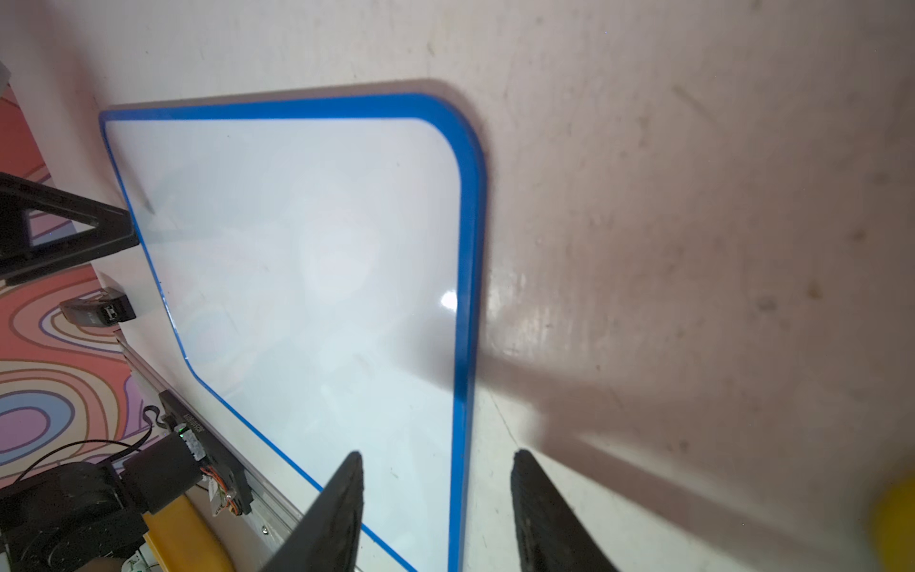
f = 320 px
[request] How far does the hand have to reach forward to get level with the blue-rimmed whiteboard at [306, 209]? Answer in metres.
[reply] 0.063 metres
[request] For the tool to point directly at the blue-rimmed whiteboard, does it move up or down in the camera picture?
[reply] up
[request] Say whether the arm needs to shift left or right to align with the blue-rimmed whiteboard.
[reply] left
